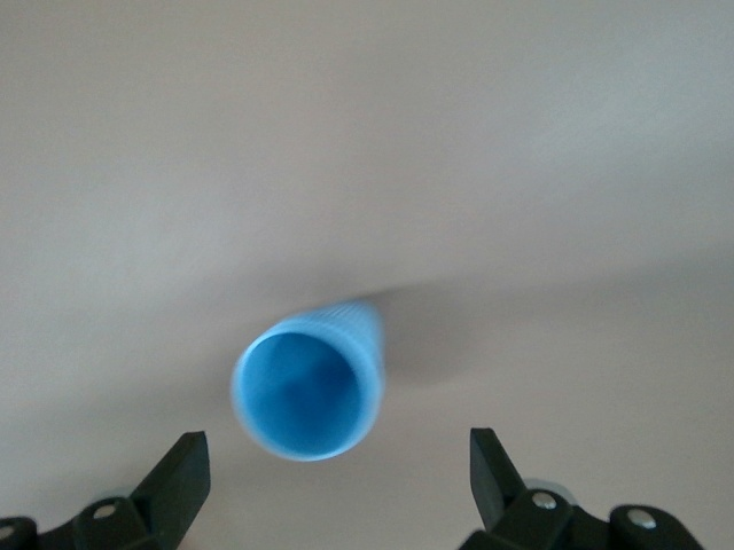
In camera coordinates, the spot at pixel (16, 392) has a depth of 17.0 inches.
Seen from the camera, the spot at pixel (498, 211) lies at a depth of 13.5 inches.
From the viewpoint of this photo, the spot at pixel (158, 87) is 14.3 inches away.
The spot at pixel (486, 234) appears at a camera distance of 13.7 inches.
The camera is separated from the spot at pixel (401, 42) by 13.1 inches.
